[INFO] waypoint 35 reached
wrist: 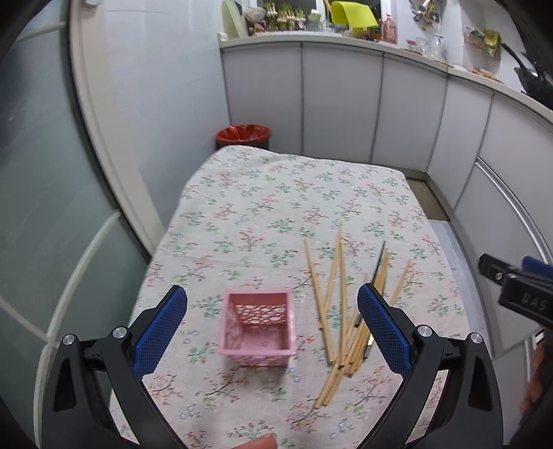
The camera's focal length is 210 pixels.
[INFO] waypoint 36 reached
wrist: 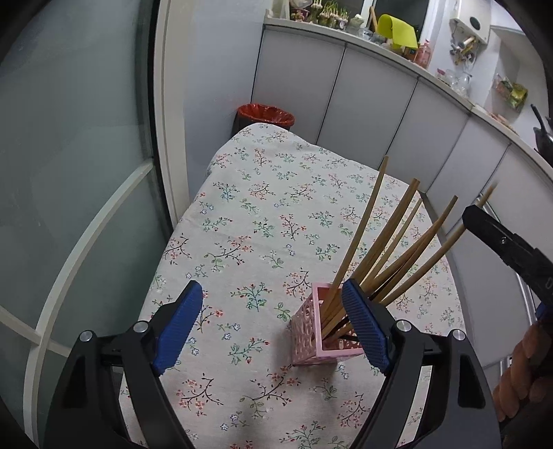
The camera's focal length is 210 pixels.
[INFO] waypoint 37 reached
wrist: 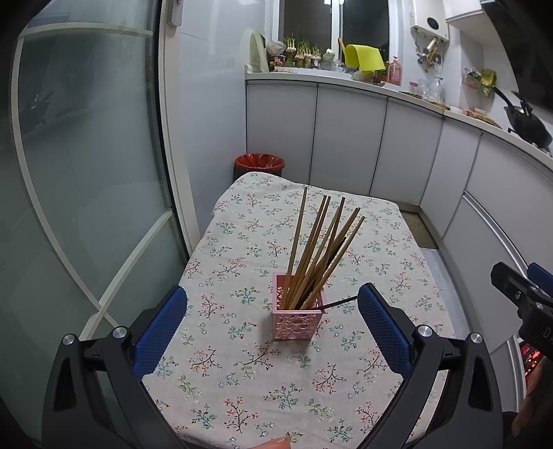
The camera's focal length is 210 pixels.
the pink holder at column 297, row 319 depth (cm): 28.4
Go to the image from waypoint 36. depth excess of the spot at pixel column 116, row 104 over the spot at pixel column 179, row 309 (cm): 6.6
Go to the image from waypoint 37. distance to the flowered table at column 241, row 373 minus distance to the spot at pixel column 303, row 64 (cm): -101.9
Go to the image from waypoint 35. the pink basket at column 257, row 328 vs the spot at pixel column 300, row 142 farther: spot at pixel column 300, row 142
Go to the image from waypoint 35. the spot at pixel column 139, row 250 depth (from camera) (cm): 37.8
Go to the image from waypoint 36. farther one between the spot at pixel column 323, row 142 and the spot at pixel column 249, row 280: spot at pixel column 323, row 142
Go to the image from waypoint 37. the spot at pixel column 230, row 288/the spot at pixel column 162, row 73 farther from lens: spot at pixel column 230, row 288
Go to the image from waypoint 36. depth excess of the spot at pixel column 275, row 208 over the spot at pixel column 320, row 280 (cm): 8.8
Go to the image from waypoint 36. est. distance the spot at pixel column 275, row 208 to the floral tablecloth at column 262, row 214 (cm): 3.4
